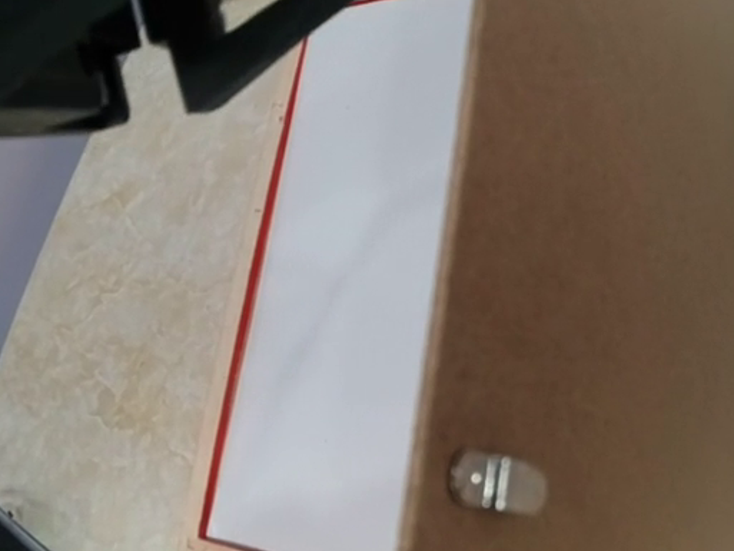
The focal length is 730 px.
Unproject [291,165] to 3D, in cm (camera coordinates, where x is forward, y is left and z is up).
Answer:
(54.9, 5.7, 8.3)

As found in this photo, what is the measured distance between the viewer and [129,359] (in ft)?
1.886

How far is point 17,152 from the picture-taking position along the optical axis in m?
0.697

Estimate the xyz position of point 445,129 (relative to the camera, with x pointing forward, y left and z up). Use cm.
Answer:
(48.6, -5.3, 9.8)

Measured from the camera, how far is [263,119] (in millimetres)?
584

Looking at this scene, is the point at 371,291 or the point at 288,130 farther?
the point at 288,130

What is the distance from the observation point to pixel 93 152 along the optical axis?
0.702 m

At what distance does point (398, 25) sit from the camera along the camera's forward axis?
542 mm

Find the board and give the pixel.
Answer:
[604,241]

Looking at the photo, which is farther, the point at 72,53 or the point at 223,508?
the point at 223,508

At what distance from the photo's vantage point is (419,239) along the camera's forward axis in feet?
1.531

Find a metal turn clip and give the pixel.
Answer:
[497,485]

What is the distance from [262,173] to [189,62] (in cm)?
37.6

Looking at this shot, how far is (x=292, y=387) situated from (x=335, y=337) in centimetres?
4.4

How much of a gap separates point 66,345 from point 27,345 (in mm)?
64

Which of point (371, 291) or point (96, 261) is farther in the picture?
point (96, 261)

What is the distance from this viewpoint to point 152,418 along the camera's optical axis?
54.0 centimetres

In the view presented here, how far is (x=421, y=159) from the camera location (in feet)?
1.602

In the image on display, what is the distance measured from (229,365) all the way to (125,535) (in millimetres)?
156
